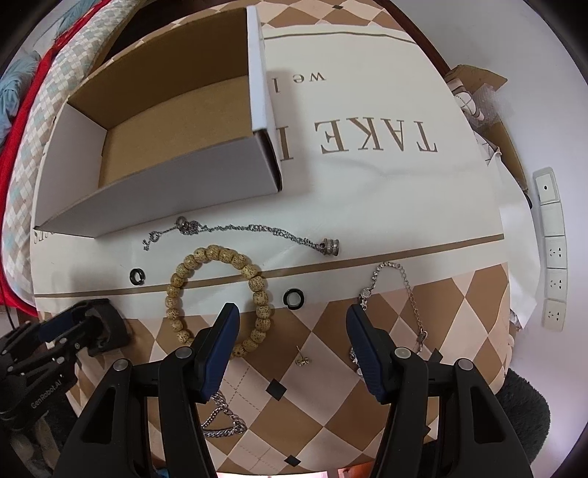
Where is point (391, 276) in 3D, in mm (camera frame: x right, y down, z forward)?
(65, 17, 137)

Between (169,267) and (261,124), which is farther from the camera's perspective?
(169,267)

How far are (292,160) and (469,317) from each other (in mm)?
180

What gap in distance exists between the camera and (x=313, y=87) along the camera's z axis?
0.145 metres

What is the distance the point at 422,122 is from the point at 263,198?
0.142m

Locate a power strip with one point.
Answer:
(553,249)

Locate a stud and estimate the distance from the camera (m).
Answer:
(303, 360), 0.138 m

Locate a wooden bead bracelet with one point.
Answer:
[221,294]

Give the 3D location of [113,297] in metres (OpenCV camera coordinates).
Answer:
(-0.152, 0.041, 0.146)

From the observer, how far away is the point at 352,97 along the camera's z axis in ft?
0.468

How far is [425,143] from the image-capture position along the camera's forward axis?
5.47 inches

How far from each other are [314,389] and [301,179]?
0.143m

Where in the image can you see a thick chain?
(223, 422)

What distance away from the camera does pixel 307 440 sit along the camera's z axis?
13.4 centimetres

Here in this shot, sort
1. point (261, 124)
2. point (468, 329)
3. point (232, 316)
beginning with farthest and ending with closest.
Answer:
point (468, 329), point (232, 316), point (261, 124)

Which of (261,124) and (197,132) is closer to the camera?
(261,124)

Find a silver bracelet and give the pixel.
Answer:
(401,291)

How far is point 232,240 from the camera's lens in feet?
0.469

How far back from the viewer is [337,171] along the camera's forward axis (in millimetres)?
141

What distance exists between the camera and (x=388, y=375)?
62mm

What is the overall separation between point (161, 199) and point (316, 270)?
0.335ft

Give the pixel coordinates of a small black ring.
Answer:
(294, 298)

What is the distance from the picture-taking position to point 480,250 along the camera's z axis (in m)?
0.134
